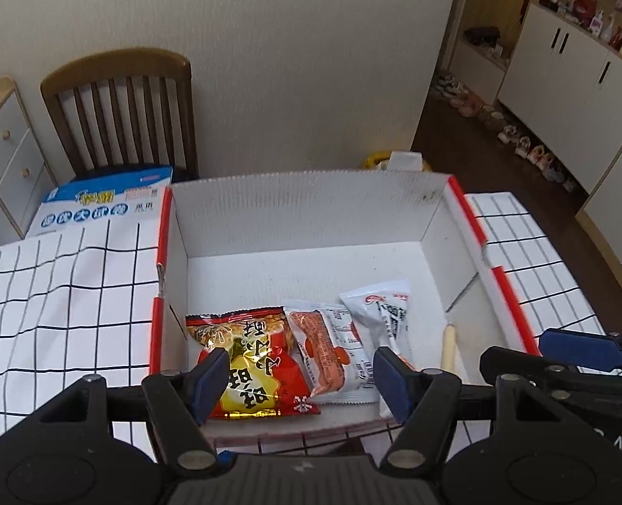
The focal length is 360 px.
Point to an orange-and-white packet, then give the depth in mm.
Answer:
[330, 352], 276 mm

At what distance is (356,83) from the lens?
1025 mm

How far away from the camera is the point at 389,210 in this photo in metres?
0.370

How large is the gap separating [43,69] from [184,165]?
52.6 cm

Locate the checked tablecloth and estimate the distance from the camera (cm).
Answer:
(34,305), 31.1 cm

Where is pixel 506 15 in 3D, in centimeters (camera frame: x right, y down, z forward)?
(146.6, -178.7, 193.4)

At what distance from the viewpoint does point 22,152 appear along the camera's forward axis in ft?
2.352

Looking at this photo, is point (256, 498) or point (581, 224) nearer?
point (256, 498)

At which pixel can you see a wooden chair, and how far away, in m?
(124, 109), 0.846 m

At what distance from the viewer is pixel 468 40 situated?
2.235m

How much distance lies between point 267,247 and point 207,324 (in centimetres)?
11.6

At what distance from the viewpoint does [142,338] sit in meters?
0.315

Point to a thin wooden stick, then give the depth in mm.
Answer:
(448,345), 332 mm

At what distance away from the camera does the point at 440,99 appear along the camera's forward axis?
233.2cm

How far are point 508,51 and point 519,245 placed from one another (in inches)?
91.74

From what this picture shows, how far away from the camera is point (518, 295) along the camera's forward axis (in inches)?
15.33

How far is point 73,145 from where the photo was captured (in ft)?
2.813

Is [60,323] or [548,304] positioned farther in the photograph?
[548,304]

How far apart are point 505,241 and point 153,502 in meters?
0.500

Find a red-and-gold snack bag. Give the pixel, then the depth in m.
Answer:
(253, 362), 0.272 m

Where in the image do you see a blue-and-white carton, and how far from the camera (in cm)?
(105, 205), 80.4 cm

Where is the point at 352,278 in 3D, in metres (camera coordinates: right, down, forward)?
(0.044, 0.028, 0.380)
